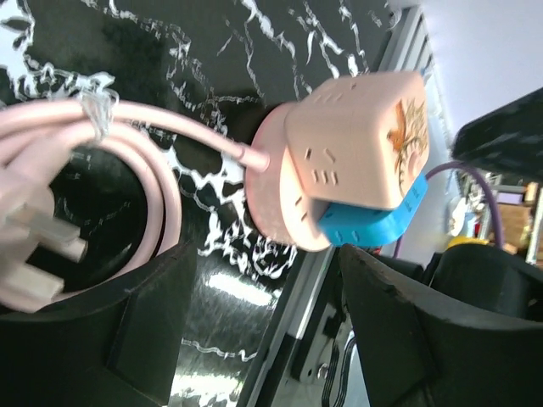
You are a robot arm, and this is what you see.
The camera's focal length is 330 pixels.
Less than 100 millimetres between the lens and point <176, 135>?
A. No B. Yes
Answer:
A. No
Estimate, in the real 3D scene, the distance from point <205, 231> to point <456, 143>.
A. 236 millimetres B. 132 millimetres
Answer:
B. 132 millimetres
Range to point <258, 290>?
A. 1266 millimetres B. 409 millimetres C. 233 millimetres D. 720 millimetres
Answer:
C. 233 millimetres
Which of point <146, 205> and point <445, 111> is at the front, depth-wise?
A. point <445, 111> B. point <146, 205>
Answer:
B. point <146, 205>
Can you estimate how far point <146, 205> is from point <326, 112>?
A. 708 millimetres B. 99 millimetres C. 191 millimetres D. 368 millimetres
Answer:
B. 99 millimetres
